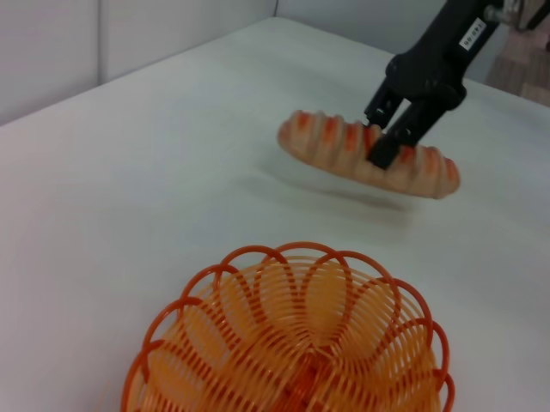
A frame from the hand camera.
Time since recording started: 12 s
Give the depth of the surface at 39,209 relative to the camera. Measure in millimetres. approx. 342 mm
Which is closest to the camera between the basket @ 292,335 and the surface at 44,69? the basket @ 292,335
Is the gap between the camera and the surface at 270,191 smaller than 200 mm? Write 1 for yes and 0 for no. 0
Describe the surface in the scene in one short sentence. It is a smooth, plain, pale surface.
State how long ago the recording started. 12 seconds ago
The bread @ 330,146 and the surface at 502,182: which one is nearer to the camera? the bread @ 330,146
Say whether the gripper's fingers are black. Yes, they are black.
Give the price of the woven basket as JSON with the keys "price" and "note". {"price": null, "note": "The price can't be told from the photo."}
